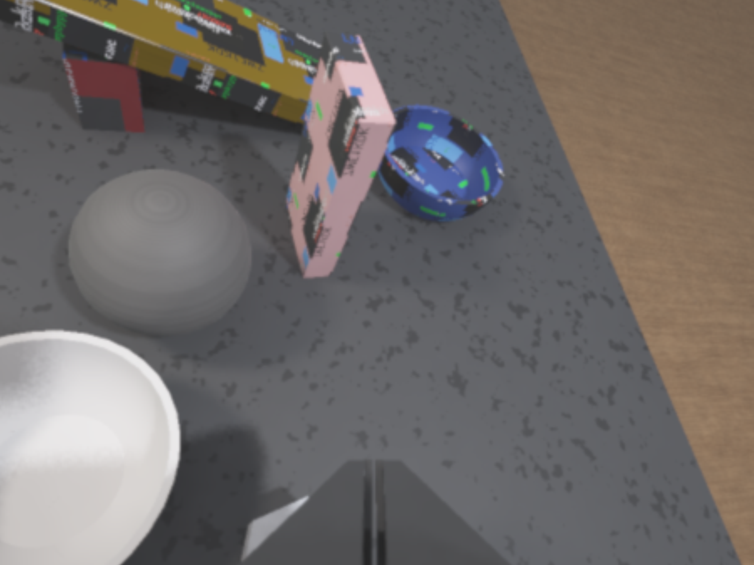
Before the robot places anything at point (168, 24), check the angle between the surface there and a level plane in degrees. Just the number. 17
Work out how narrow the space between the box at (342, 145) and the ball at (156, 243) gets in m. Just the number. 0.033
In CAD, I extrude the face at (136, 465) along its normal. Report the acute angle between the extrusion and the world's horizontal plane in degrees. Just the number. 46
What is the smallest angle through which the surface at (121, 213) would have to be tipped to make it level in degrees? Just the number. 23
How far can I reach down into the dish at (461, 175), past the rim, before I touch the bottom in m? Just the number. 0.027
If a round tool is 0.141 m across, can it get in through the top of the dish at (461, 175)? no
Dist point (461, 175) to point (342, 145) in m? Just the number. 0.179
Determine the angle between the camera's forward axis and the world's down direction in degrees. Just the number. 37
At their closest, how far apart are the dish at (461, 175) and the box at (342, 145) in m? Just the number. 0.048
